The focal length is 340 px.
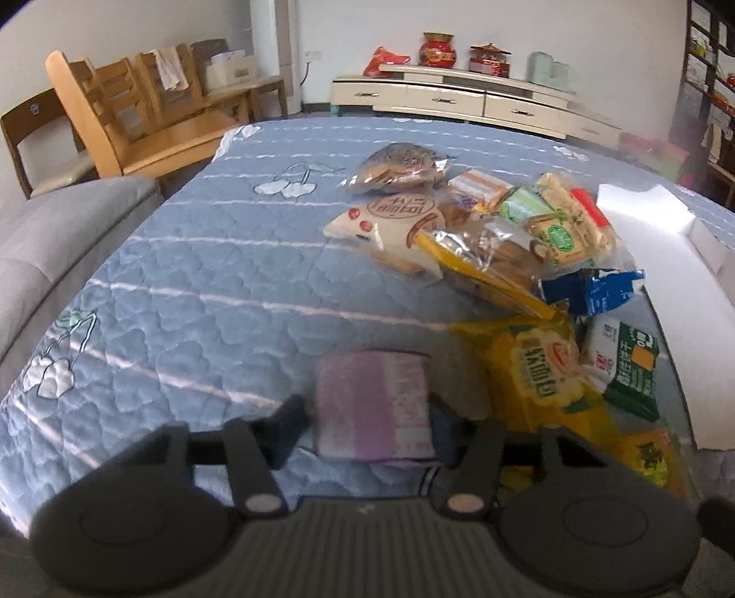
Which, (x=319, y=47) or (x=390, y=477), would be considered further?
(x=319, y=47)

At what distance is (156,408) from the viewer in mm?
150

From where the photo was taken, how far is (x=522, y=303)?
0.152m

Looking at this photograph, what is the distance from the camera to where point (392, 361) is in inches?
5.38

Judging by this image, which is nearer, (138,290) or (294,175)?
(138,290)

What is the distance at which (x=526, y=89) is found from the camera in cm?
180.5

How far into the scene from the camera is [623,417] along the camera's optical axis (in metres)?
0.137

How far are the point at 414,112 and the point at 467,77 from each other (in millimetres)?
499

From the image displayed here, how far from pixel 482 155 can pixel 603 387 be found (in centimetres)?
34.5

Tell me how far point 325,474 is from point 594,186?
44.4 cm

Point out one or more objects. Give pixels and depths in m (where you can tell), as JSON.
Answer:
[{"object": "yellow bag", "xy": [538, 368], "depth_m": 0.121}, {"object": "grey sofa", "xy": [55, 239]}, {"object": "purple snack packet", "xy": [375, 407], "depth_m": 0.127}, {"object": "blue quilted cover", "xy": [207, 285], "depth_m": 0.214}, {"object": "green packet", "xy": [632, 368], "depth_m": 0.138}]

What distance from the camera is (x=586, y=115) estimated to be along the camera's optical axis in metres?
1.808

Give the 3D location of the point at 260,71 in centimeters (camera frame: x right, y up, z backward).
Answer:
(-84.5, 201.4, -210.9)

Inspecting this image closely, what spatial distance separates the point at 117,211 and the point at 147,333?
49.3cm

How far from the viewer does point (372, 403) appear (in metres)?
0.128

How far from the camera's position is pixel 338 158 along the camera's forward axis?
365 millimetres

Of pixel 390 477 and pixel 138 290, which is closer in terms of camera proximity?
pixel 390 477

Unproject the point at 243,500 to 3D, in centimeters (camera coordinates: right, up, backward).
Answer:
(-2.5, -3.5, -6.0)
